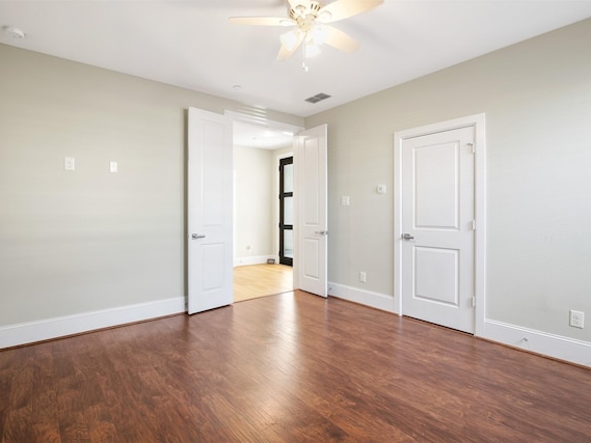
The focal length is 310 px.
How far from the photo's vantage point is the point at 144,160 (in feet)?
11.3

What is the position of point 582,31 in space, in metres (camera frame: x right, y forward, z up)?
(2.24, 2.51, 1.49)

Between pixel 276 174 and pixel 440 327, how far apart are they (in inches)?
209

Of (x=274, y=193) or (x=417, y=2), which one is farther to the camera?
(x=274, y=193)

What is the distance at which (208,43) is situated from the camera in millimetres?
2739

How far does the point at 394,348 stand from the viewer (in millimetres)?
2791

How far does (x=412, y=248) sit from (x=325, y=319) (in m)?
1.27

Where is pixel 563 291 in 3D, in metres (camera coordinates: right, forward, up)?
(2.18, 2.61, -0.57)

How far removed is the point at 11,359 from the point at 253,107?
3694 mm

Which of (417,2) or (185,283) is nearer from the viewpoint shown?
(417,2)

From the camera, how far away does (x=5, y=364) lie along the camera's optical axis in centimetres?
238

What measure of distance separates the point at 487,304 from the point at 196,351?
2708 millimetres

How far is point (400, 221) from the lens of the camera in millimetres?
3703

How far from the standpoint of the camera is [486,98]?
302 centimetres

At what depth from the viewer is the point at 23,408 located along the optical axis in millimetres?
1862

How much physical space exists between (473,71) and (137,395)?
12.9 feet

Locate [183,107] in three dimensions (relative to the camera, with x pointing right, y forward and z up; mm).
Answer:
(-1343, 3716, 1366)

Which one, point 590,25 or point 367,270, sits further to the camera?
point 367,270

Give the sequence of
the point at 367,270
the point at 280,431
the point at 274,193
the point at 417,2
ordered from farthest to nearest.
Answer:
the point at 274,193, the point at 367,270, the point at 417,2, the point at 280,431

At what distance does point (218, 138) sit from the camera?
3885 millimetres

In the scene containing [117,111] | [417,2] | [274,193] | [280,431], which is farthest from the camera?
[274,193]

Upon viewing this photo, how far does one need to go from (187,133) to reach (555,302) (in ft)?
13.0

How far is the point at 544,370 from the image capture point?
2419mm
